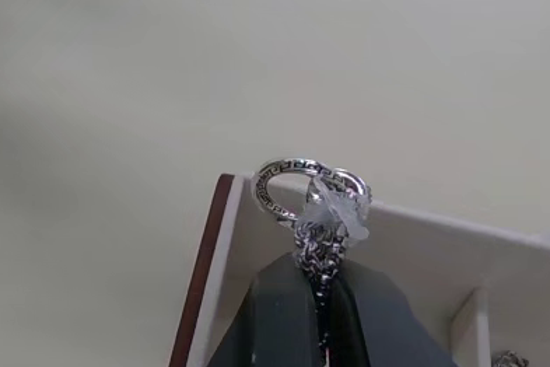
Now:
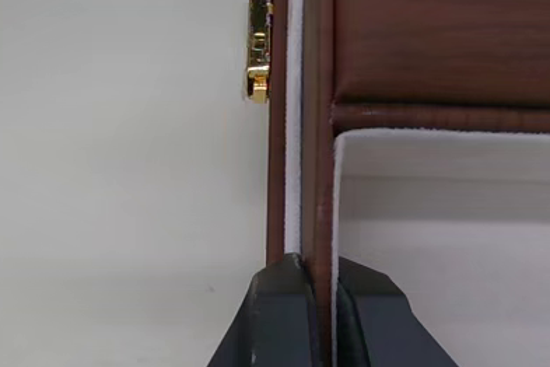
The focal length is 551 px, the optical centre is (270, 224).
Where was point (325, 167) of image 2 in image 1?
moved
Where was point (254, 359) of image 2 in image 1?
on the gripper
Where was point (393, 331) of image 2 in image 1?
on the gripper
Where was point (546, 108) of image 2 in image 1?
moved
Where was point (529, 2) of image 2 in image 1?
out of view
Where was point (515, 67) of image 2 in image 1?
out of view
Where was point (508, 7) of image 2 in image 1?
out of view
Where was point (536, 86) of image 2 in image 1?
out of view
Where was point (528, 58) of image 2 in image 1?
out of view
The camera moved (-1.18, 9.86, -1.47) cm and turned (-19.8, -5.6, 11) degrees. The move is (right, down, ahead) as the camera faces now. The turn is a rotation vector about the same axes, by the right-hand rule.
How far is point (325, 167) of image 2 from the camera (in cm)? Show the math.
Match in image 1: it moved, so can't triangulate
Depth: about 7.7 cm
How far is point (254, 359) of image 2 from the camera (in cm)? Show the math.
Match in image 1: it moves with the camera, so can't triangulate
Depth: about 6.5 cm
